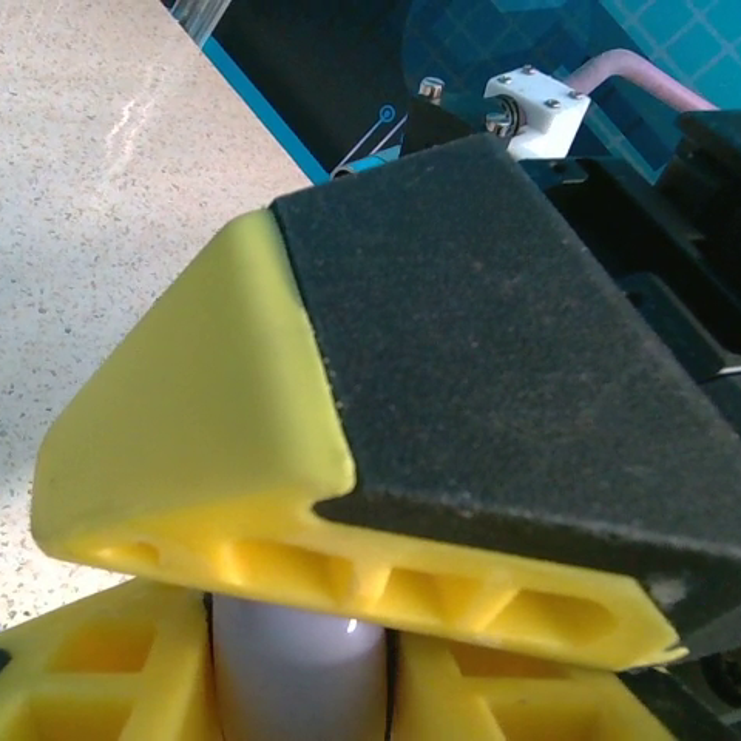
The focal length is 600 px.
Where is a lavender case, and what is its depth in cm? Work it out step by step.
Pixel: (283, 663)
Edges: (215, 667), (386, 667)
Span in pixels = 386 - 215 = 171 px
True span: about 1.9 cm
Distance from the camera = focal length * true span / span in pixels = 600 * 1.9 / 171 = 6.7 cm
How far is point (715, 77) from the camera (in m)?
0.513
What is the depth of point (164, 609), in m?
0.071
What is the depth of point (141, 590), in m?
0.075
